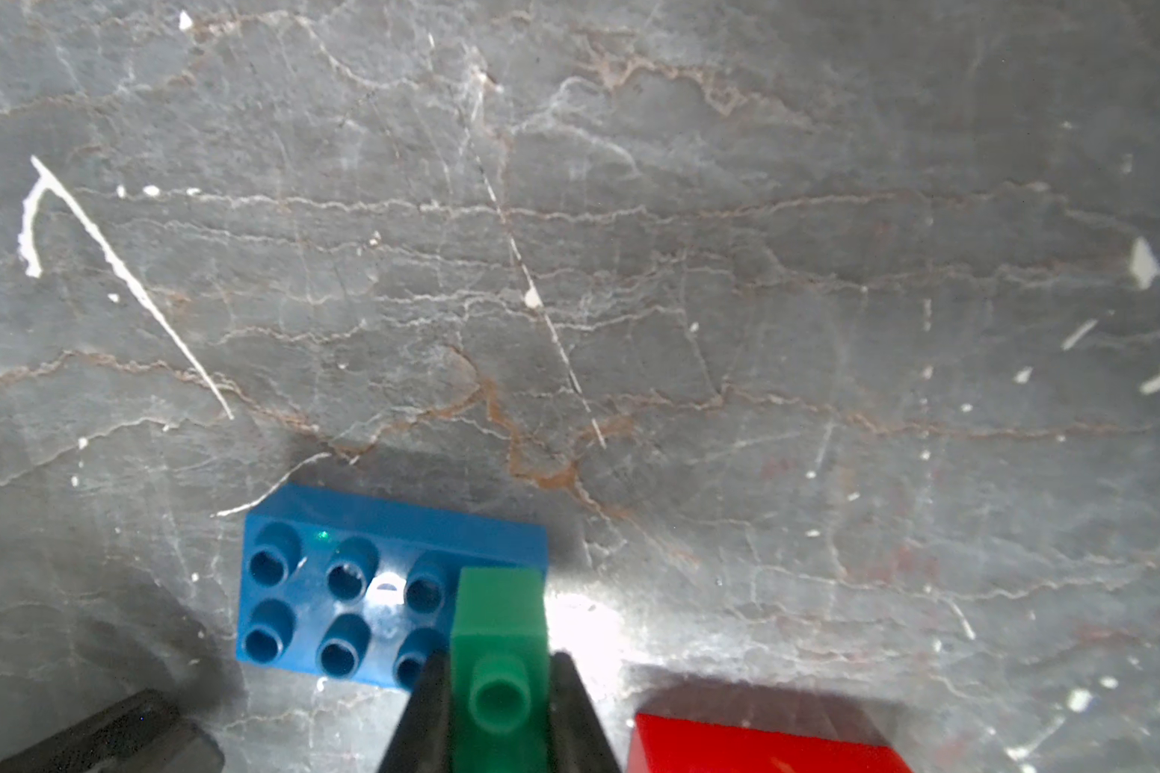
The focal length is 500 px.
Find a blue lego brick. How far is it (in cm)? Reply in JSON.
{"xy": [351, 567], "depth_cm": 10.2}
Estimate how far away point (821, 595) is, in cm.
11.4
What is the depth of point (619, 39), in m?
0.100
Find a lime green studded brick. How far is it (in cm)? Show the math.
Position in the image: (501, 626)
Edge pixels: (453, 696), (547, 696)
Apparent span = 547 - 453 = 94 px
Actual span ≈ 1.5 cm
Depth = focal length * actual span / apparent span = 500 * 1.5 / 94 = 8.0 cm
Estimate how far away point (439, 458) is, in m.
0.114
